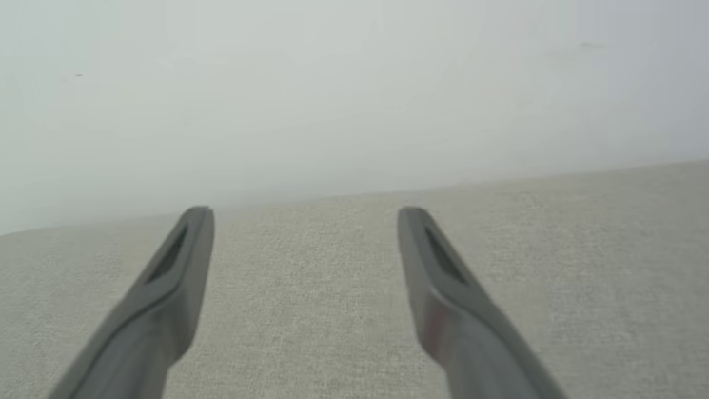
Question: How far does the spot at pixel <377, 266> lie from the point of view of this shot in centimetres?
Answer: Measured from the camera, the spot at pixel <377, 266> is 37.7 cm away.

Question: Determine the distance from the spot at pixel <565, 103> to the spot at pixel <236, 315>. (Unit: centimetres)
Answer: The segment joining the spot at pixel <565, 103> and the spot at pixel <236, 315> has a length of 44.7 cm.

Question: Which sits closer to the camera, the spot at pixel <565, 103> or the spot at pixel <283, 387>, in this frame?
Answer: Of the two, the spot at pixel <565, 103> and the spot at pixel <283, 387>, the one nearest the camera is the spot at pixel <283, 387>.

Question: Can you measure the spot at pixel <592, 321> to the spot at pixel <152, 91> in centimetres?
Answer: The 3D distance between the spot at pixel <592, 321> and the spot at pixel <152, 91> comes to 59.6 cm.

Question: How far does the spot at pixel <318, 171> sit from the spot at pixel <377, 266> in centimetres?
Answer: Measured point to point, the spot at pixel <377, 266> and the spot at pixel <318, 171> are 31.1 cm apart.

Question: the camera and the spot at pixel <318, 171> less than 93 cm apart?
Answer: yes

